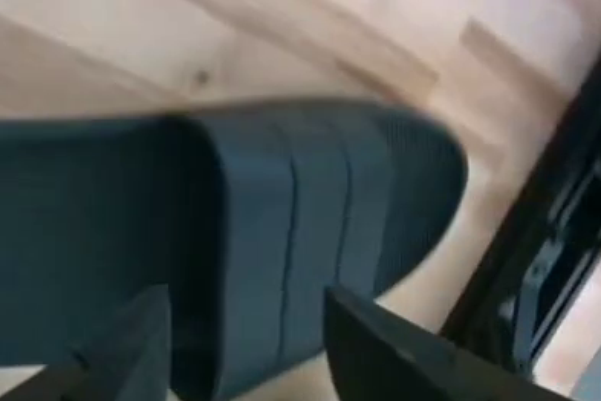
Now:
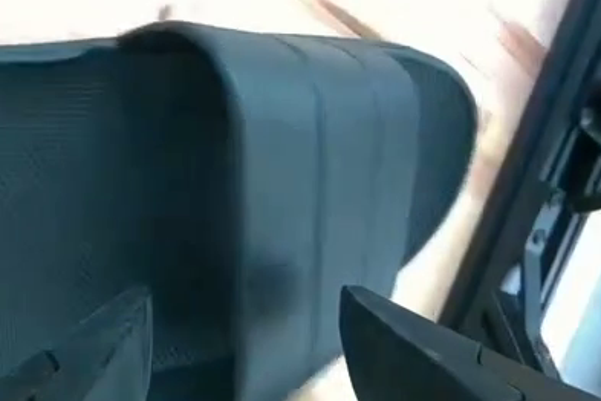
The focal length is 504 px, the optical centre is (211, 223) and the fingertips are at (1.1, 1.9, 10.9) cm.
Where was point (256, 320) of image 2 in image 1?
[233, 318]
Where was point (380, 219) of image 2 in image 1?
[349, 256]
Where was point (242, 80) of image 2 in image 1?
[231, 156]
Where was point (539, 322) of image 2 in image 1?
[530, 347]
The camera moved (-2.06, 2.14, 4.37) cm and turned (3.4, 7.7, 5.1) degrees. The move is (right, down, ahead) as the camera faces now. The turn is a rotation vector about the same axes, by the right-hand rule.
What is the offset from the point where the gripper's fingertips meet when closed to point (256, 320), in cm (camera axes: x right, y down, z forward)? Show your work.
In image 1: (233, 318)
Lens distortion: small
Corrected for the turn = (233, 318) rotated by (-3.4, -7.7, -5.1) degrees = (175, 350)
Shift in x = 175 - 256 = -81 px
Pixels from centre = 175 - 211 = -36 px
Depth = (focal length * move right - pixels from centre * move ahead) / shift = (504 * (-2.06) - (-36) * 4.37) / (-81) = (-1038.24 - (-157.32)) / (-81) = -880.92 / (-81) = 10.9 cm
Right of the camera = (x - centre x) * depth / focal length = (256 - 211) * 10.9 / 504 = 1.0 cm
Down from the camera = (y - centre y) * depth / focal length = (320 - 223) * 10.9 / 504 = 2.1 cm
From the fingertips = (right, down, depth) - fingertips = (1.0, 2.1, 10.9) - (1.1, 1.9, 10.9) = (-0.1, 0.2, 0.0) cm
Between the fingers? yes
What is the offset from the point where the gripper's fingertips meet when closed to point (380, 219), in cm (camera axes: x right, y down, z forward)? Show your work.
In image 1: (349, 256)
Lens distortion: small
Corrected for the turn = (349, 256) rotated by (-3.4, -7.7, -5.1) degrees = (283, 276)
Shift in x = 283 - 380 = -97 px
Pixels from centre = 283 - 211 = 72 px
Depth = (focal length * move right - pixels from centre * move ahead) / shift = (504 * (-2.06) - 72 * 4.37) / (-97) = (-1038.24 - 314.64) / (-97) = -1352.88 / (-97) = 13.9 cm
Right of the camera = (x - centre x) * depth / focal length = (380 - 211) * 13.9 / 504 = 4.7 cm
Down from the camera = (y - centre y) * depth / focal length = (219 - 223) * 13.9 / 504 = -0.1 cm
From the fingertips = (right, down, depth) - fingertips = (4.7, -0.1, 13.9) - (1.1, 1.9, 10.9) = (3.6, -2.0, 3.0) cm
Between the fingers? no
